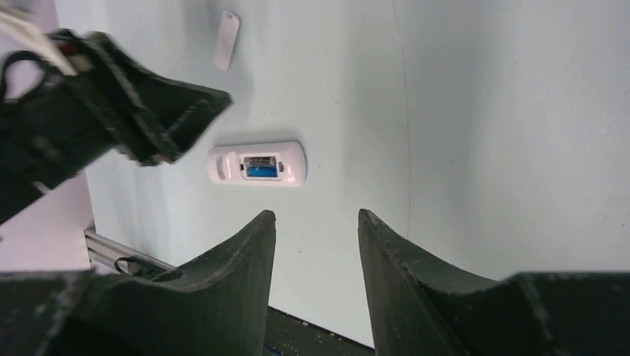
### I'm aiming for the blue battery at (256, 172): left or right from here?
left

### Along the approach direction, how far must the gripper still advance to reach the blue battery at (256, 172) in centimetres? Leave out the unit.
13.6

